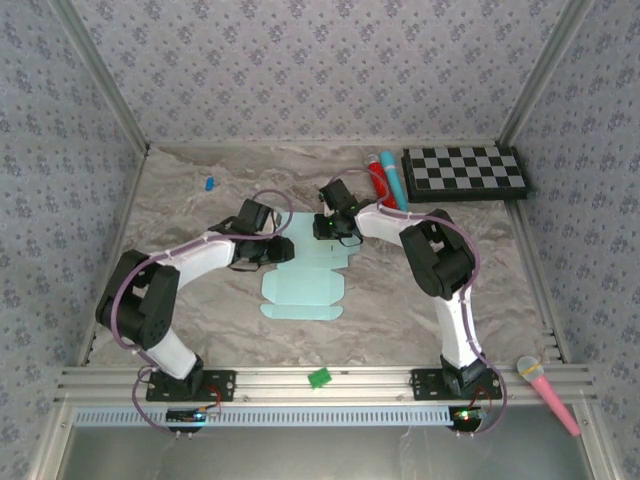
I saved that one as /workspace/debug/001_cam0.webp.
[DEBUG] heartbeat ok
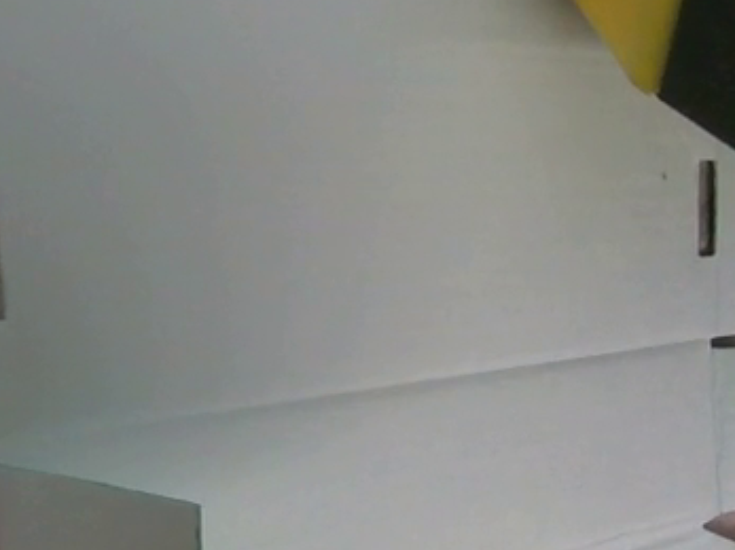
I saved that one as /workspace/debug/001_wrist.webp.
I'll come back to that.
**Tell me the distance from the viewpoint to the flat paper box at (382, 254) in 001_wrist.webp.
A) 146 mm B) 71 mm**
A) 146 mm

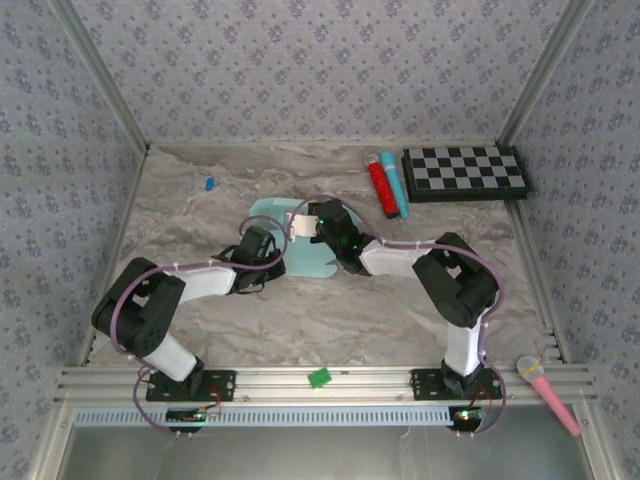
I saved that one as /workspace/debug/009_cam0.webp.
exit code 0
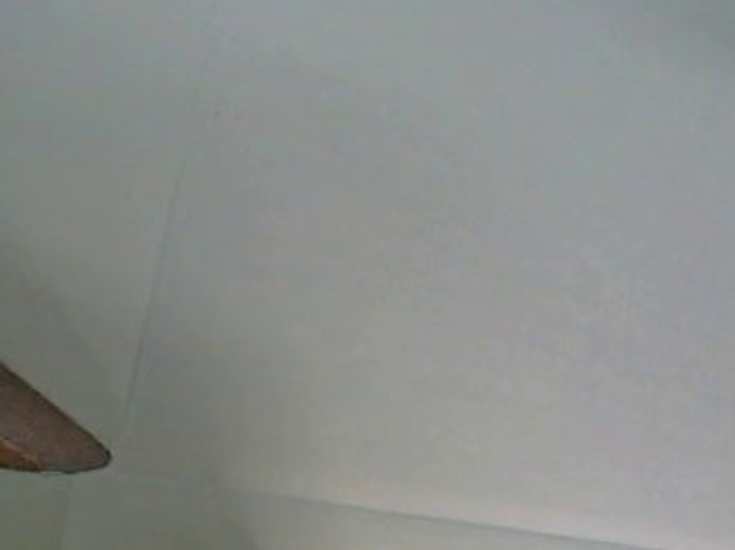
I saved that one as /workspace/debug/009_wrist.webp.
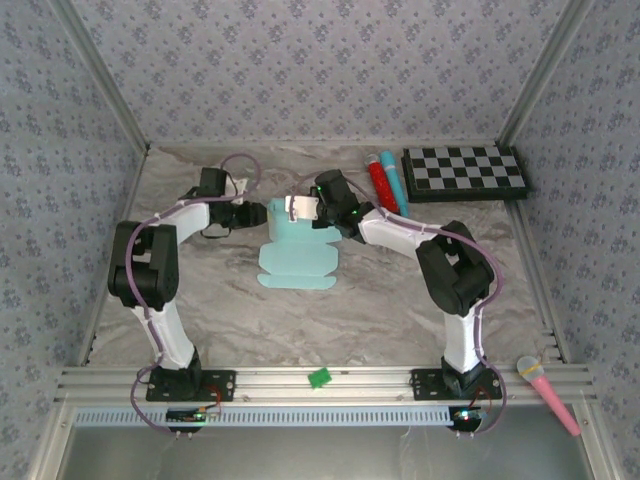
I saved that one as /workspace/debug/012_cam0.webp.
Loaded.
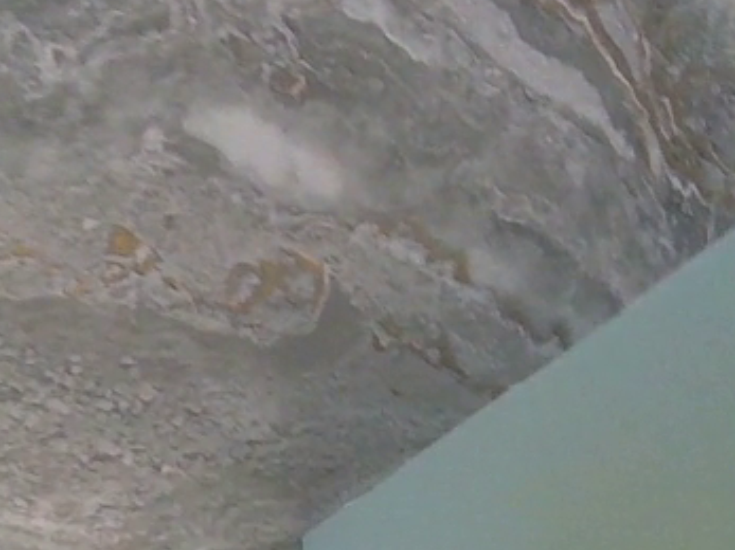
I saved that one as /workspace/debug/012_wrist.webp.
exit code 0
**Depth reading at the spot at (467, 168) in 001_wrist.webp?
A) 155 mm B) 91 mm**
A) 155 mm

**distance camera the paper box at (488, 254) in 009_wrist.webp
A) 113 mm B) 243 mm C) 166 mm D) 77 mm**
A) 113 mm

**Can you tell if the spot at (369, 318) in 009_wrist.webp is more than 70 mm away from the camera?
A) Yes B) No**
A) Yes

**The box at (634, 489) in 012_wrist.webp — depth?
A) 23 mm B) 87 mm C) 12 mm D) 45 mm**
B) 87 mm

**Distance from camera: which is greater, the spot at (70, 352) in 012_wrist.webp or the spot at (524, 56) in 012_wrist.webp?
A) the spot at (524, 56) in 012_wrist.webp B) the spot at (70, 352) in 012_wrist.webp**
A) the spot at (524, 56) in 012_wrist.webp

